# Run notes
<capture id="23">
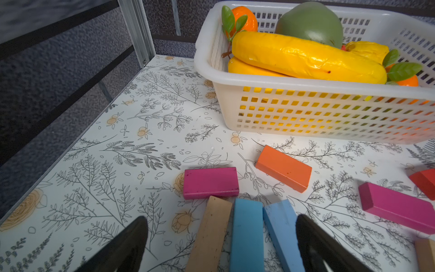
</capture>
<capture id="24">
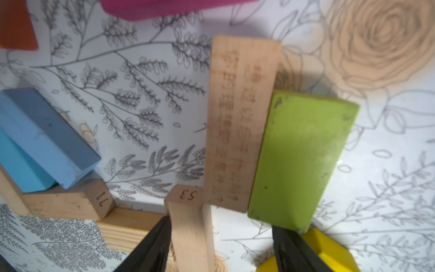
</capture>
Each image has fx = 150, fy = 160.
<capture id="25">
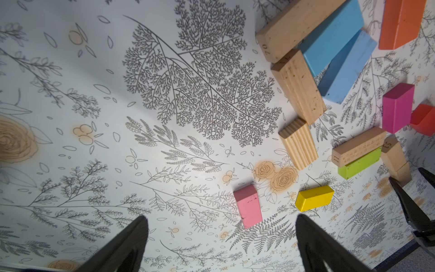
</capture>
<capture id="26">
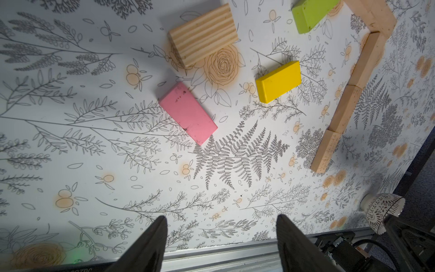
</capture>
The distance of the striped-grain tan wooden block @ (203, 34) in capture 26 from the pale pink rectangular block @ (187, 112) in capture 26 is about 0.068 m.
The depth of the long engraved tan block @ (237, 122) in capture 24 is 0.063 m.
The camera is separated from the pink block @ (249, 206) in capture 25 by 0.200 m.
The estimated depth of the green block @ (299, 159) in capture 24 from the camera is 0.062 m.
